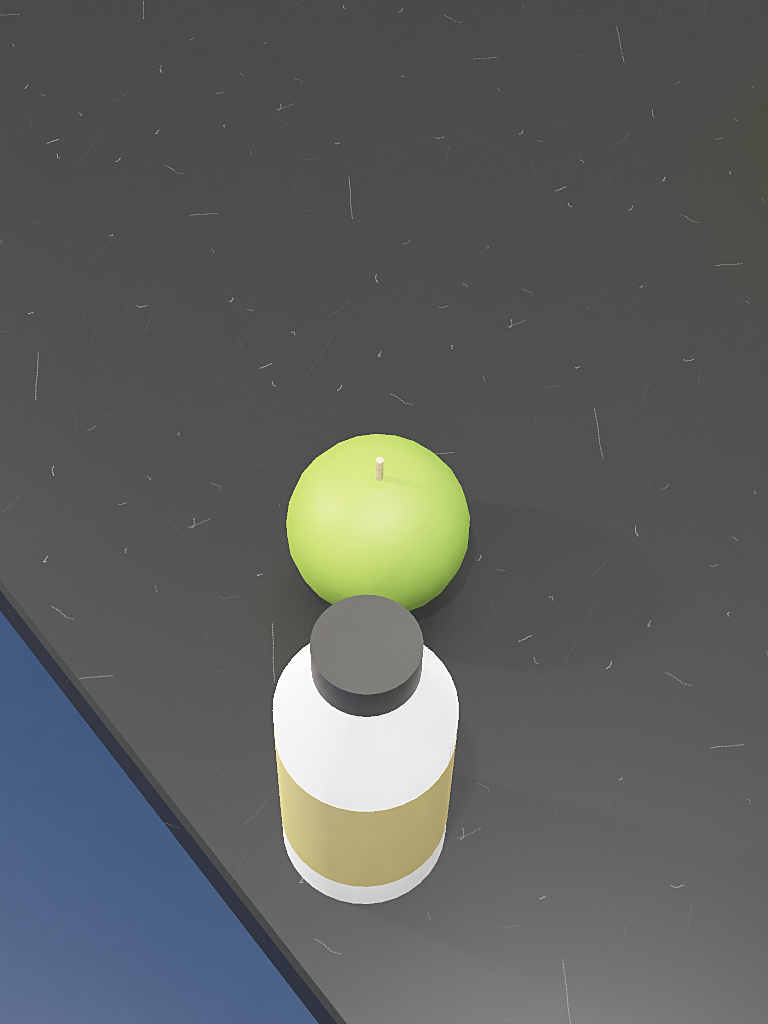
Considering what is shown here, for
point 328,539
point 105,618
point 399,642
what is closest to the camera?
point 399,642

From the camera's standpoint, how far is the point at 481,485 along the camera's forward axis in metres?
0.627

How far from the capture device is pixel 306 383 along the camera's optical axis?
652 mm

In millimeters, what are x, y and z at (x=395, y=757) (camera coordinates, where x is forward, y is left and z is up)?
(465, -3, -67)

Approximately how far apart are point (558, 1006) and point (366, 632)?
0.149m

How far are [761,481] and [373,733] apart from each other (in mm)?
233

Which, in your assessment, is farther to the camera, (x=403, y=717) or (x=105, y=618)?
(x=105, y=618)

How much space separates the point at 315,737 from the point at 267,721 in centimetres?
11.1

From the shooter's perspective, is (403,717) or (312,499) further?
(312,499)

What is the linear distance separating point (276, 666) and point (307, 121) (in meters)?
0.262

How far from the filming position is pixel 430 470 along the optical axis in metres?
0.566

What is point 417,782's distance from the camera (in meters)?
0.473

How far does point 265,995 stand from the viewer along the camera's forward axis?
49.43 inches

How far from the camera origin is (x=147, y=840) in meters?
1.320

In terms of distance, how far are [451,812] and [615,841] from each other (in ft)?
0.176

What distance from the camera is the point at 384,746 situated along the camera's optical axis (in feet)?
1.515

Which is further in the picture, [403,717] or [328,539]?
[328,539]

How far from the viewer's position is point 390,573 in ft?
1.826

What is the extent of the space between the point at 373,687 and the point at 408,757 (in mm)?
32

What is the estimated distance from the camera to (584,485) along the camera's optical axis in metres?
0.628

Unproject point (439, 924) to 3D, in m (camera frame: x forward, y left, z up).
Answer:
(0.536, -0.017, -0.129)

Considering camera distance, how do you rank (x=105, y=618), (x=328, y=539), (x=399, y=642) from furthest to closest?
(x=105, y=618) → (x=328, y=539) → (x=399, y=642)

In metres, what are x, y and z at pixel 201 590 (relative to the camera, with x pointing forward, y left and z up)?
(0.601, 0.064, -0.028)
